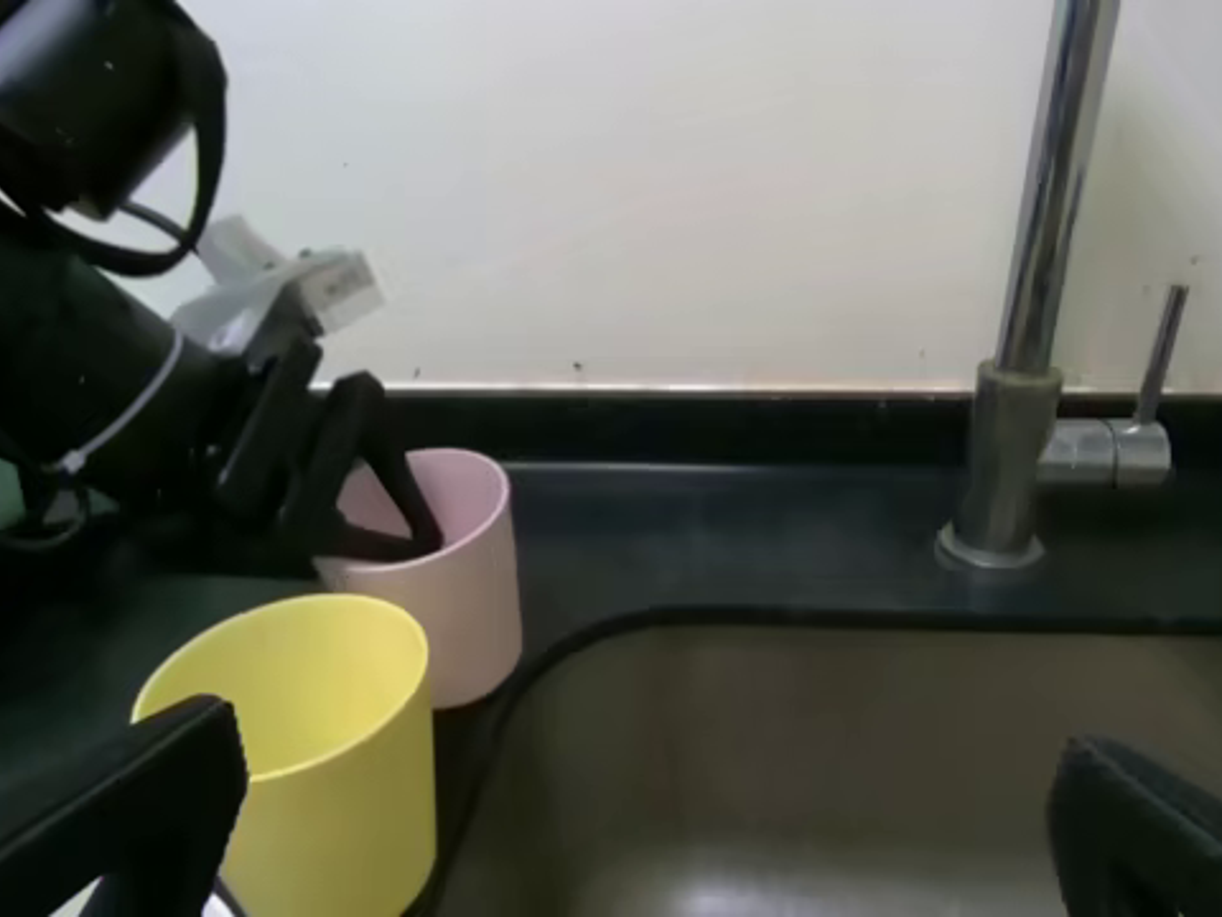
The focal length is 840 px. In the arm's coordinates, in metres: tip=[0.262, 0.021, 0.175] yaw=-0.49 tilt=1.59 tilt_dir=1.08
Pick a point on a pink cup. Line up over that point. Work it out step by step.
Pink cup: at (449, 574)
Going straight down, the gripper lands: below the picture
Offset right in the picture: about -0.080 m
Offset up in the picture: about 0.171 m
Picture right, in the arm's axes = (cos(yaw), sin(yaw)) = (cos(-0.49), sin(-0.49)) = (0.882, -0.471)
Picture up, in the arm's axes = (-sin(yaw), cos(yaw)) = (0.471, 0.882)
Move = offset right * picture right + offset up * picture up = -0.080 * (0.882, -0.471) + 0.171 * (0.471, 0.882) = (0.010, 0.189) m
New position = tip + move = (0.262, 0.021) + (0.010, 0.189) = (0.272, 0.210) m
Distance to move = sqrt(0.010^2 + 0.189^2) = 0.189 m
Lined up already (within 0.02 m)? 0.189 >= 0.02, so no
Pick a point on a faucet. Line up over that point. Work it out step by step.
Faucet: at (1032, 306)
Going straight down, the gripper lands: below the picture
Offset right in the picture: about 0.159 m
Offset up in the picture: about 0.283 m
Picture right, in the arm's axes = (cos(yaw), sin(yaw)) = (cos(-0.49), sin(-0.49)) = (0.882, -0.471)
Picture up, in the arm's axes = (-sin(yaw), cos(yaw)) = (0.471, 0.882)
Move = offset right * picture right + offset up * picture up = 0.159 * (0.882, -0.471) + 0.283 * (0.471, 0.882) = (0.274, 0.175) m
New position = tip + move = (0.262, 0.021) + (0.274, 0.175) = (0.536, 0.196) m
Distance to move = sqrt(0.274^2 + 0.175^2) = 0.325 m
Lined up already (within 0.02 m)? 0.325 >= 0.02, so no
